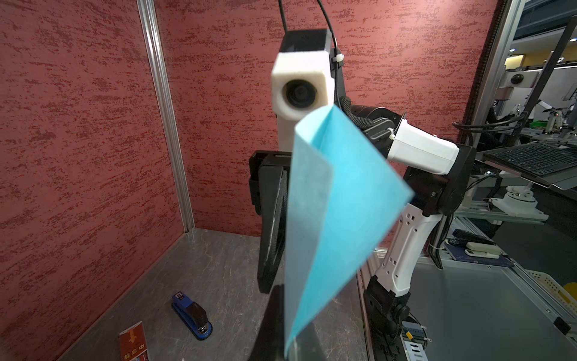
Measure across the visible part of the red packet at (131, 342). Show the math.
Real span ≈ 6.1 cm
Edge pixels: (119, 343), (145, 341)
Apparent span = √((145 − 119)² + (343 − 341)²) = 26 px
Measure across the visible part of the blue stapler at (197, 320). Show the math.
Real span ≈ 14.9 cm
Edge pixels: (176, 293), (209, 335)
Apparent span = √((209 − 176)² + (335 − 293)²) = 53 px
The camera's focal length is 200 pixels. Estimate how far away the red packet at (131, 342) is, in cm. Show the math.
Depth = focal length × real span ÷ apparent span = 200 × 6.1 ÷ 26 = 46.9 cm
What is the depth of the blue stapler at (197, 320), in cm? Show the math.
Depth = focal length × real span ÷ apparent span = 200 × 14.9 ÷ 53 = 56.2 cm
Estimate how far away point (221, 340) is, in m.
0.513
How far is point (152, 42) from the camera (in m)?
0.679
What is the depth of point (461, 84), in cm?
59.4
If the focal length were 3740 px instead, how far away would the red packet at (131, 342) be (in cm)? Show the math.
Depth = focal length × real span ÷ apparent span = 3740 × 6.1 ÷ 26 = 877.5 cm
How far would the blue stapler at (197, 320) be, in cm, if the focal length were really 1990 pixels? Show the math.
Depth = focal length × real span ÷ apparent span = 1990 × 14.9 ÷ 53 = 559.5 cm
